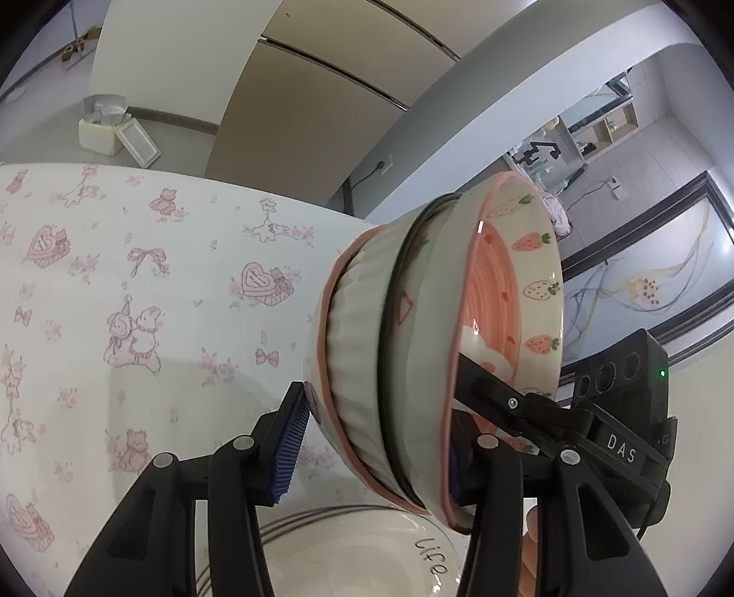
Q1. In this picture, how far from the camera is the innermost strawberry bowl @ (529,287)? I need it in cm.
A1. 15cm

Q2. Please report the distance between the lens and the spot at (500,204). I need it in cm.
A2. 13cm

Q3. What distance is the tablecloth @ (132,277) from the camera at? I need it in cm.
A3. 16cm

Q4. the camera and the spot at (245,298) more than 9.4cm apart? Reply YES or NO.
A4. YES

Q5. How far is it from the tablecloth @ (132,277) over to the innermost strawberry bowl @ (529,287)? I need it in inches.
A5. 10in

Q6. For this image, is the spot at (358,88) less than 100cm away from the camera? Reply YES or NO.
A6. YES

